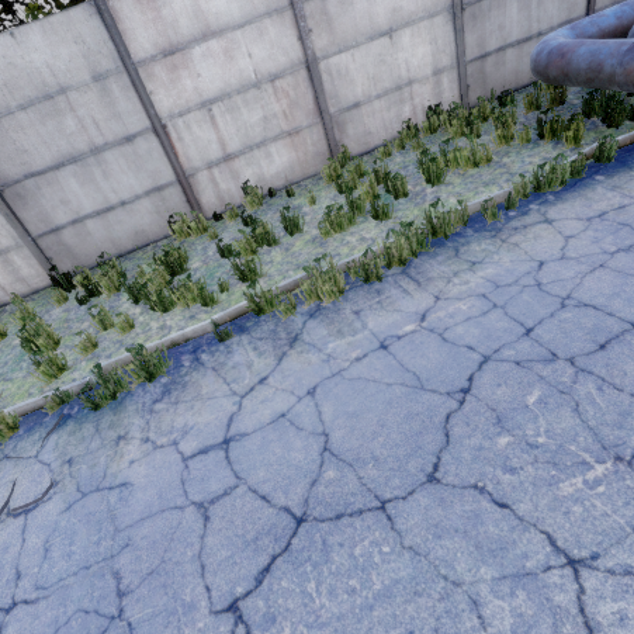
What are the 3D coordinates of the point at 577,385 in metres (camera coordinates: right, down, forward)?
(2.00, 0.53, 3.55)

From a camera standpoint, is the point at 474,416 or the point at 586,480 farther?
the point at 474,416

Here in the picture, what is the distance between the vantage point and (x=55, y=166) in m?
7.37

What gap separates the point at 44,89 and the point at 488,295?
717cm

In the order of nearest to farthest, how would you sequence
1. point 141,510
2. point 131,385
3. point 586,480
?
point 586,480 < point 141,510 < point 131,385

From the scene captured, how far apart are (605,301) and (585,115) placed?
4.88 meters

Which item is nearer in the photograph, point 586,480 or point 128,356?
point 586,480

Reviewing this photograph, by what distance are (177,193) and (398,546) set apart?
7202 mm

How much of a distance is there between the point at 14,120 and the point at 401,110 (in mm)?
6777

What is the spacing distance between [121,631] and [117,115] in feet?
23.7

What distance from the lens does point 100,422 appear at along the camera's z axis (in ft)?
15.6

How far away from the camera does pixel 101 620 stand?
308 cm

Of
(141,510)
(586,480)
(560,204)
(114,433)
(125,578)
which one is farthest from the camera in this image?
(560,204)

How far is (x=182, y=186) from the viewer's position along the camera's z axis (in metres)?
8.20

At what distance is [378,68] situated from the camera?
8.35 metres

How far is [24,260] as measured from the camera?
787 cm

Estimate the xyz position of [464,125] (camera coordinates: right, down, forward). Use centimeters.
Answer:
(260, -339, 805)

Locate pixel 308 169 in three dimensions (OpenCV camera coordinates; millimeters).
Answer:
(-183, -2909, 8845)

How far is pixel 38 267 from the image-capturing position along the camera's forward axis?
8020 mm

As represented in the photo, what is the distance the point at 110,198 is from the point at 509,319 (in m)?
6.91

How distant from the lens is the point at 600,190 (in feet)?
18.5

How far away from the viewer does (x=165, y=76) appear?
7274 millimetres
